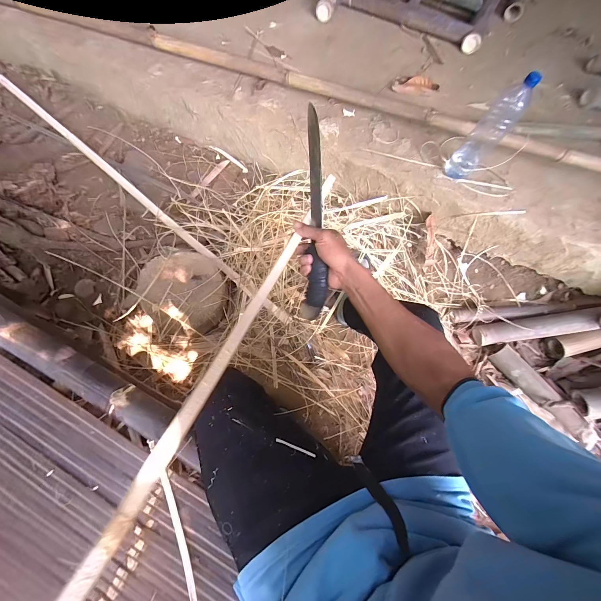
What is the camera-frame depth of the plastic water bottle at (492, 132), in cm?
82.8
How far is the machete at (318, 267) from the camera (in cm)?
48.3
